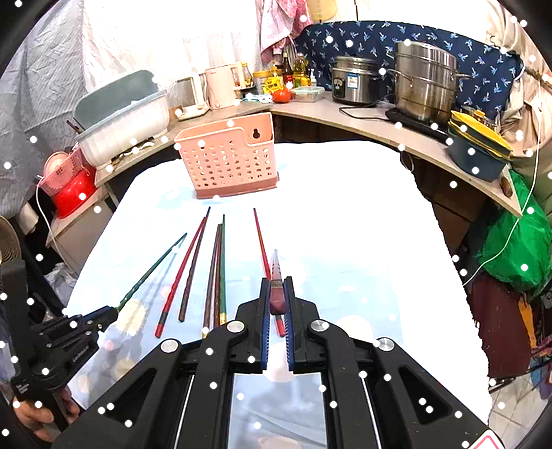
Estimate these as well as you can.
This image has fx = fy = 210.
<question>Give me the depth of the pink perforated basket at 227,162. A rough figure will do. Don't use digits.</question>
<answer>Thirty-nine centimetres.</answer>
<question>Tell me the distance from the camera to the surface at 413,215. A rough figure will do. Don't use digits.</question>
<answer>Thirty-four centimetres.</answer>
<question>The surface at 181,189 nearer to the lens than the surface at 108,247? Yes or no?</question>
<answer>No.</answer>
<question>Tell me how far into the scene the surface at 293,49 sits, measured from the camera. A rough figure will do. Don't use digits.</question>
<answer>One hundred seven centimetres.</answer>
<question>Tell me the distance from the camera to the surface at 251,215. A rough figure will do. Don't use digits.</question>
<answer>Thirty-nine centimetres.</answer>
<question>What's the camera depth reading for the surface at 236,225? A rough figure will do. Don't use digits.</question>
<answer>Thirty-eight centimetres.</answer>
